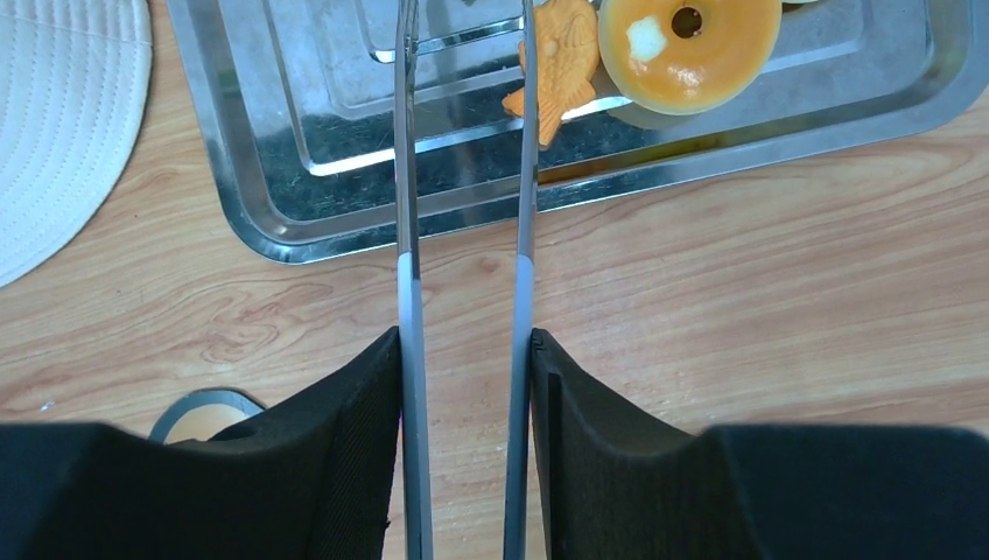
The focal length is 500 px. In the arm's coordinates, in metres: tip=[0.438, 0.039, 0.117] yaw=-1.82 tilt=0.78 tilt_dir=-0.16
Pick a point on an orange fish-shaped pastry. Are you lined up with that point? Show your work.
Orange fish-shaped pastry: pixel (559, 71)
Spot straight below the gripper: (496, 299)
Offset right in the image ≈ 0.028 m
Offset up in the image ≈ 0.102 m
Image right, in the arm's axes = (cos(yaw), sin(yaw)) = (cos(-1.82), sin(-1.82)) = (-0.247, -0.969)
Image up, in the arm's axes = (-sin(yaw), cos(yaw)) = (0.969, -0.247)
Move = offset right × image right + offset up × image up = 0.028 × (-0.247, -0.969) + 0.102 × (0.969, -0.247) = (0.092, -0.052) m
Target = tip + move = (0.438, 0.039) + (0.092, -0.052) = (0.530, -0.013) m
Distance to move = √(0.092² + (-0.052)²) = 0.106 m
Lined up (within 0.02 m)? 0.106 ≥ 0.02, so no
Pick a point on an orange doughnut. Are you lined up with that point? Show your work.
Orange doughnut: pixel (687, 35)
Spot straight below the gripper: (496, 299)
Offset right in the image ≈ 0.079 m
Offset up in the image ≈ 0.112 m
Image right, in the arm's axes = (cos(yaw), sin(yaw)) = (cos(-1.82), sin(-1.82)) = (-0.247, -0.969)
Image up, in the arm's axes = (-sin(yaw), cos(yaw)) = (0.969, -0.247)
Move = offset right × image right + offset up × image up = 0.079 × (-0.247, -0.969) + 0.112 × (0.969, -0.247) = (0.089, -0.104) m
Target = tip + move = (0.438, 0.039) + (0.089, -0.104) = (0.527, -0.065) m
Distance to move = √(0.089² + (-0.104)²) = 0.137 m
Lined up (within 0.02 m)? 0.137 ≥ 0.02, so no
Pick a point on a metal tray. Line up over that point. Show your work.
Metal tray: pixel (223, 152)
Spot straight below the gripper: (496, 299)
Offset right in the image ≈ -0.134 m
Offset up in the image ≈ 0.072 m
Image right, in the arm's axes = (cos(yaw), sin(yaw)) = (cos(-1.82), sin(-1.82)) = (-0.247, -0.969)
Image up, in the arm's axes = (-sin(yaw), cos(yaw)) = (0.969, -0.247)
Move = offset right × image right + offset up × image up = -0.134 × (-0.247, -0.969) + 0.072 × (0.969, -0.247) = (0.103, 0.112) m
Target = tip + move = (0.438, 0.039) + (0.103, 0.112) = (0.541, 0.151) m
Distance to move = √(0.103² + 0.112²) = 0.152 m
Lined up already (within 0.02 m)? 0.152 ≥ 0.02, so no
